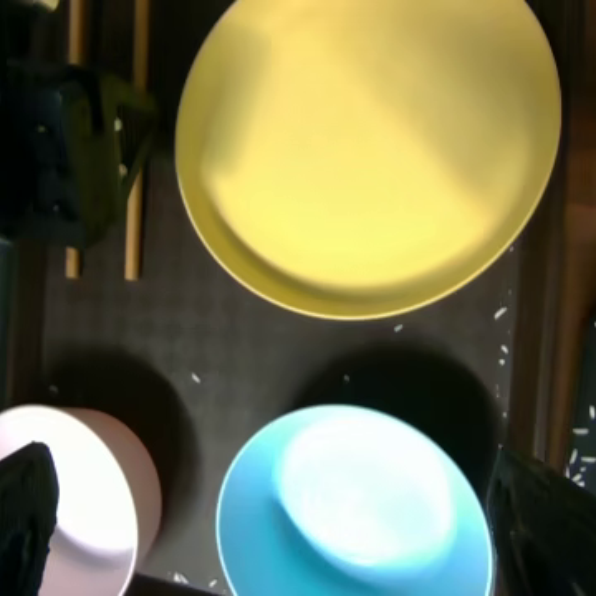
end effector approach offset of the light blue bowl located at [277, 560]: 118 mm
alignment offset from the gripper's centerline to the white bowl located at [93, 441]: left: 89 mm, down: 109 mm
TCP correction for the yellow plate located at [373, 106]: right: 53 mm, up: 45 mm
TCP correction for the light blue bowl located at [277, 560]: right: 5 mm, down: 162 mm
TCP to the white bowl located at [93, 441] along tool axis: 144 mm
